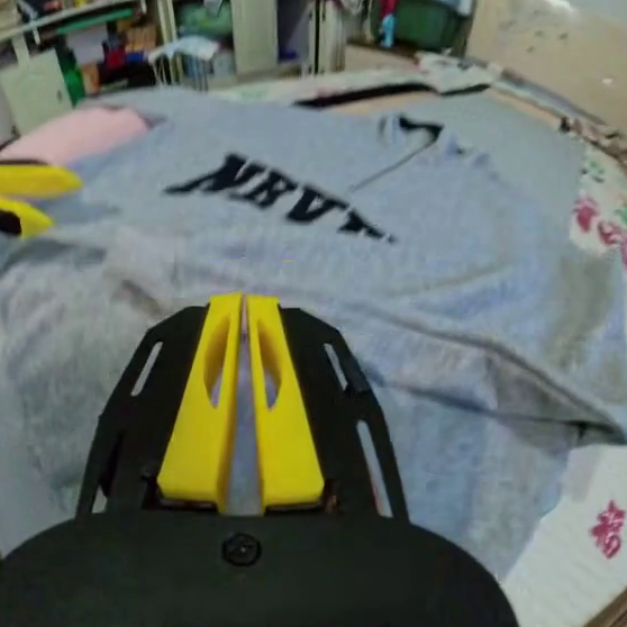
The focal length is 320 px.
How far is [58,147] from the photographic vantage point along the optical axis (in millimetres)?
373

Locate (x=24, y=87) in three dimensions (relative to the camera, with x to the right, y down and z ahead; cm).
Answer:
(-178.7, -150.9, 115.9)

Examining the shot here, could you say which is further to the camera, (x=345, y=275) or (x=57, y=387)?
(x=345, y=275)

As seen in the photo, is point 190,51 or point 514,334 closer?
point 514,334

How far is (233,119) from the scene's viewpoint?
496mm

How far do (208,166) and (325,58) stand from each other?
2227mm

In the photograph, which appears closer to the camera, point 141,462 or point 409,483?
point 141,462

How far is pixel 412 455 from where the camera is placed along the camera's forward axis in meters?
0.207

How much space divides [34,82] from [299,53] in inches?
90.38

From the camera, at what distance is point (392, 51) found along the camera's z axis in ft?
4.896

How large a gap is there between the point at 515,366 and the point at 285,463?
0.266 m

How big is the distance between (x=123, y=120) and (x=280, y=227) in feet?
1.310

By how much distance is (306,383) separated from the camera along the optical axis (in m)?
0.086

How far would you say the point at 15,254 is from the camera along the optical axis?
0.269m

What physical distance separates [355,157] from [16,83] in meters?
2.376

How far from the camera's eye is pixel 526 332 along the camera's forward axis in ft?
0.925

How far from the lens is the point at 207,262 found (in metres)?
0.291

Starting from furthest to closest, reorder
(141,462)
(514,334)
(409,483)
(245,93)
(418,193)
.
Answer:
1. (245,93)
2. (418,193)
3. (514,334)
4. (409,483)
5. (141,462)

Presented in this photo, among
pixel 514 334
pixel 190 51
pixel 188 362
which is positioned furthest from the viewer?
pixel 190 51

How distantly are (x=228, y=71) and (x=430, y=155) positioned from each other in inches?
98.98

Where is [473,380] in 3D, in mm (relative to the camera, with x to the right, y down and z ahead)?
(132, 53, 246)

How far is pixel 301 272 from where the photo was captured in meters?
0.293

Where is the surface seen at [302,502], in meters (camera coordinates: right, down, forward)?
(-0.001, 0.039, 0.061)
